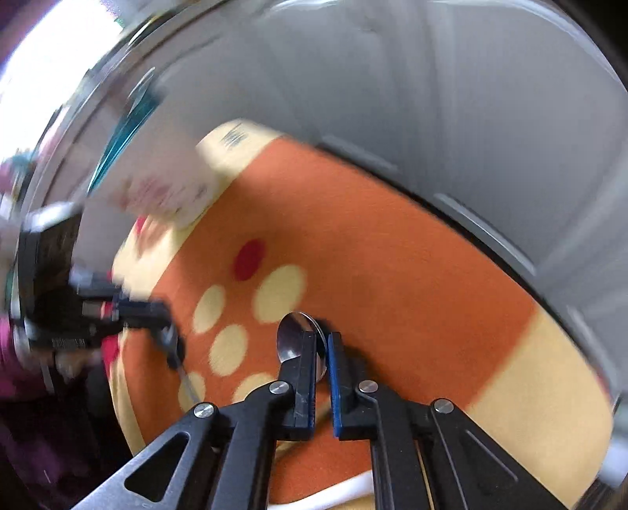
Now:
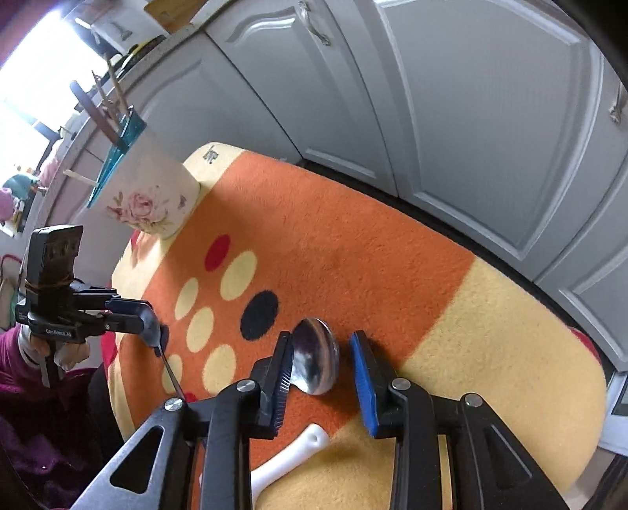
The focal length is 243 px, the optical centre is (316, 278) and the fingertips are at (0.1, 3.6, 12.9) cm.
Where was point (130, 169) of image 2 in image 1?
[143, 147]
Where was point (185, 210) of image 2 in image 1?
[205, 200]
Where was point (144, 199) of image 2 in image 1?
[158, 184]
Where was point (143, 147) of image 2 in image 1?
[159, 122]
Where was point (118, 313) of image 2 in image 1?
[131, 317]
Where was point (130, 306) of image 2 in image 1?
[142, 310]
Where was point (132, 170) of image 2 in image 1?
[146, 148]
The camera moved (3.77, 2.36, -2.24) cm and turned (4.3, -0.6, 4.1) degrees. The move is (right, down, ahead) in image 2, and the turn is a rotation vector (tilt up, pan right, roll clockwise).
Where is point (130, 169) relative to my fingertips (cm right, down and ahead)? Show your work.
Match in image 1: (143, 147)
Lens distortion: too large to triangulate
Depth by eye ~ 16.6 cm
Right of the camera ~ -18.1 cm
Down from the camera ~ -10.7 cm
From the fingertips = (right, down, depth) - fingertips = (-18.1, -10.7, 16.6) - (0.1, 3.6, 12.9) = (-18.2, -14.3, 3.7) cm
If I closed now, would that point be between the fingertips? no
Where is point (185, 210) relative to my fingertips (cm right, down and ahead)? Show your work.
Match in image 1: (205, 200)
Lens distortion: too large to triangulate
Depth by eye ~ 24.6 cm
Right of the camera ~ -15.3 cm
Down from the camera ~ -8.0 cm
From the fingertips = (right, down, depth) - fingertips = (-15.3, -8.0, 24.6) - (0.1, 3.6, 12.9) = (-15.4, -11.6, 11.7) cm
If I closed now, would that point be between the fingertips? no
